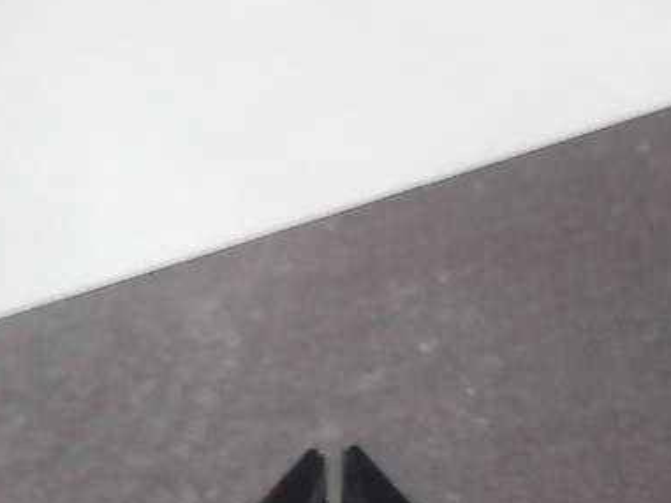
Q: How far does the spot at pixel [138, 74] lie from the point of view of this shot (centimetres)? Number only.
A: 72.9
Q: Depth to the spot at pixel [252, 7], please. I need it in centimetres. Number only.
A: 69.7
Q: Range to the spot at pixel [501, 484] (centimetres)? Number only.
A: 37.6
Q: What's the distance from my viewpoint to the spot at pixel [312, 57] (centimetres)? Number only.
A: 71.1
Q: What's the as-the-crow-flies distance from the spot at pixel [277, 287] to the spot at pixel [138, 74] (centimetres)? Number only.
A: 24.1
Q: Work out how far the spot at pixel [226, 39] is from the camera's viewpoint. I need it in centimetres. Number only.
A: 71.0
Q: Range to the spot at pixel [277, 287] (centimetres)? Number only.
A: 66.1
